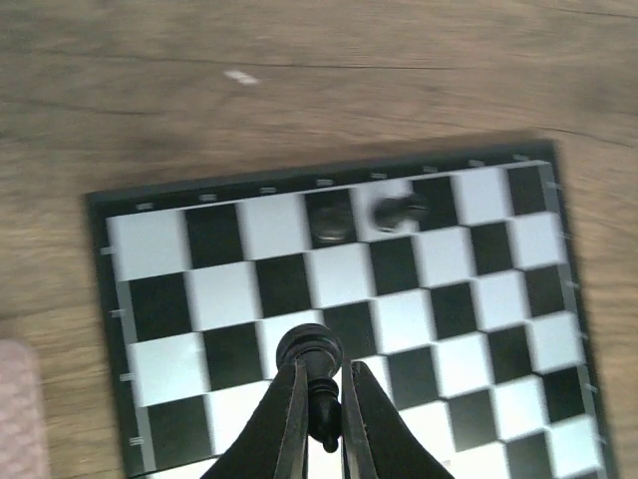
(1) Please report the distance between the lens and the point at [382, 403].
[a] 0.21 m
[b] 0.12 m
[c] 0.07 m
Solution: c
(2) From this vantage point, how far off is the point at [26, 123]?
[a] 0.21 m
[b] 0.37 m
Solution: a
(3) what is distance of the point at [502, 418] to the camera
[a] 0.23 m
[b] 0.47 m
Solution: a
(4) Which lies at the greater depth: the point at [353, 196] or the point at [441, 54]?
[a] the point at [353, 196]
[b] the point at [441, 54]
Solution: b
